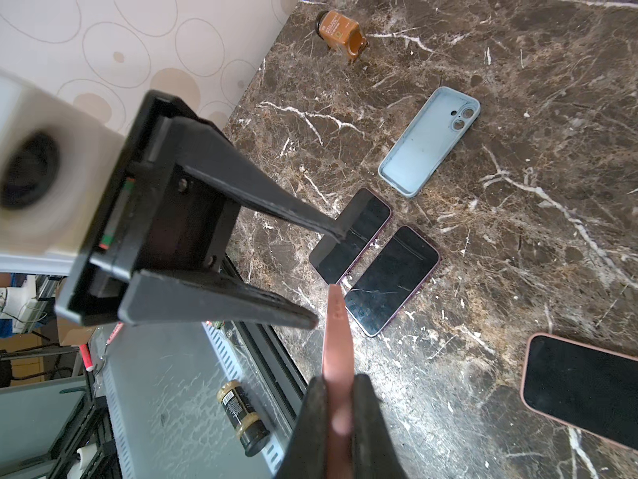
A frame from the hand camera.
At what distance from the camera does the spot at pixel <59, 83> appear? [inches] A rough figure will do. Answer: 21 in
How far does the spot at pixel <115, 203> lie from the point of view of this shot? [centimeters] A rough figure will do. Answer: 12 cm
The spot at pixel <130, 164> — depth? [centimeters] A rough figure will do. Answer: 13 cm
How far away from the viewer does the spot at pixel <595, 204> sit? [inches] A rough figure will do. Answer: 10 in
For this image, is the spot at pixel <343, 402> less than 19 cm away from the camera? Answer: yes
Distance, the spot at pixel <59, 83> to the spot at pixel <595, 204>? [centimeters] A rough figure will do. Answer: 86 cm
